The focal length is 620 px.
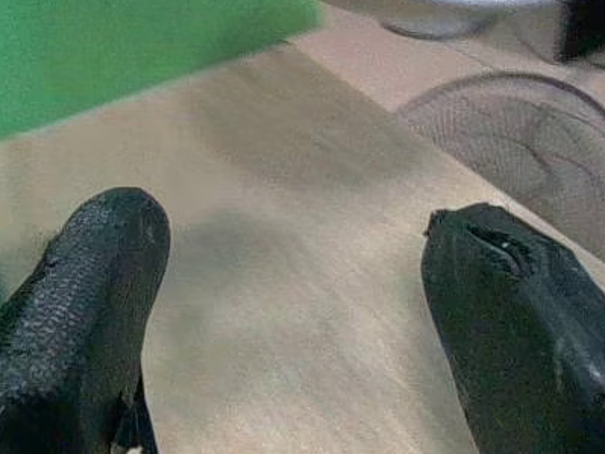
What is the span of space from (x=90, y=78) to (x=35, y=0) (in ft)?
0.20

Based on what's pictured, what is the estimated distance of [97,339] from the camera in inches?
2.54

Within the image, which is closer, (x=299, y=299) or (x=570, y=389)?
(x=570, y=389)

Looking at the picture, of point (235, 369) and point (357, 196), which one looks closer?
point (235, 369)

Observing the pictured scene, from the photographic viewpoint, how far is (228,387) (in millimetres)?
241

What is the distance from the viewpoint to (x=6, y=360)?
0.195 feet

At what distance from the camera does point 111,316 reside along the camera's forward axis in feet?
0.23

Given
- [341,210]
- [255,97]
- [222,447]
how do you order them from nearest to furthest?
1. [222,447]
2. [341,210]
3. [255,97]

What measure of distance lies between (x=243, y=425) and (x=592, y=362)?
0.587 feet

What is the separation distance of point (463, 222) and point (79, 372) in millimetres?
56

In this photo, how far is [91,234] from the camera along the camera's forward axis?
0.250 feet

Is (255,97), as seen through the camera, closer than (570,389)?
No

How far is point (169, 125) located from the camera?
1.304 ft

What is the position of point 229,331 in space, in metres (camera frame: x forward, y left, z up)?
(0.261, 0.031, -0.043)

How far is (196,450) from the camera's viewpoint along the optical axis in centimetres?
22.3

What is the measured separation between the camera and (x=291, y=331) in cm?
25.8

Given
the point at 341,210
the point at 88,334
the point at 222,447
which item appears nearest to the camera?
the point at 88,334

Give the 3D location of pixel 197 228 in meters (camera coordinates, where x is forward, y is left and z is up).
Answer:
(0.315, 0.054, -0.001)

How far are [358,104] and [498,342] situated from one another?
329mm

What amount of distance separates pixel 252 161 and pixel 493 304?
290mm

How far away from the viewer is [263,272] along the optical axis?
28.6cm

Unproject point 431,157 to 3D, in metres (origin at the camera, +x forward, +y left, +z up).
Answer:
(0.343, -0.070, 0.038)

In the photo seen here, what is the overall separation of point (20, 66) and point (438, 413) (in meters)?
0.31
